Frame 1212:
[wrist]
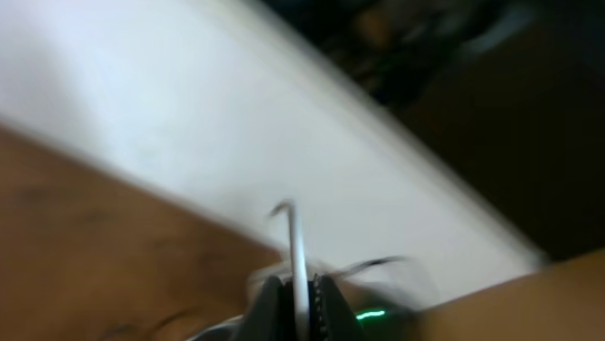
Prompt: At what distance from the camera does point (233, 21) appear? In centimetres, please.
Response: 44.0

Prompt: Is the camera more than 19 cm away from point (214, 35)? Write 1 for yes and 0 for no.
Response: 1

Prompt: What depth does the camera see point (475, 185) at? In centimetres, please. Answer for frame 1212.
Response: 82.2

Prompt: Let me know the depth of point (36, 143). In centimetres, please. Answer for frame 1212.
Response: 55.6

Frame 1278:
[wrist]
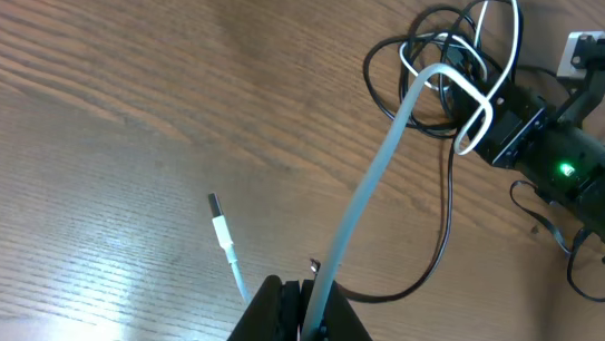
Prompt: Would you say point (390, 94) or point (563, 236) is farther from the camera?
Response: point (563, 236)

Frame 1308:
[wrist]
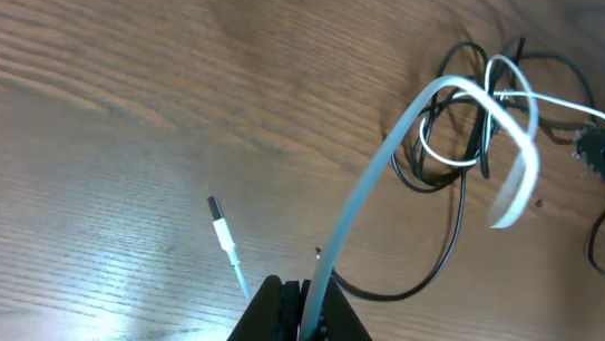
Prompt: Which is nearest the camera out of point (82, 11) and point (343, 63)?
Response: point (82, 11)

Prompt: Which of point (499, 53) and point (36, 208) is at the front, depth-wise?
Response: point (36, 208)

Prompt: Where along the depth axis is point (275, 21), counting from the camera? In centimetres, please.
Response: 33.5

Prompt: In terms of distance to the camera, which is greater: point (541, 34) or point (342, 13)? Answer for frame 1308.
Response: point (541, 34)

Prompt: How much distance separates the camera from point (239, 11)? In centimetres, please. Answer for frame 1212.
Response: 43.4

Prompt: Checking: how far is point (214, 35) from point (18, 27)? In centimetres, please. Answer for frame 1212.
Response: 23.9

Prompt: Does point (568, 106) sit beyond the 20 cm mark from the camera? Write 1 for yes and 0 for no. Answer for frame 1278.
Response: 1

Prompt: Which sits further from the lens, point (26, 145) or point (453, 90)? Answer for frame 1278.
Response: point (453, 90)

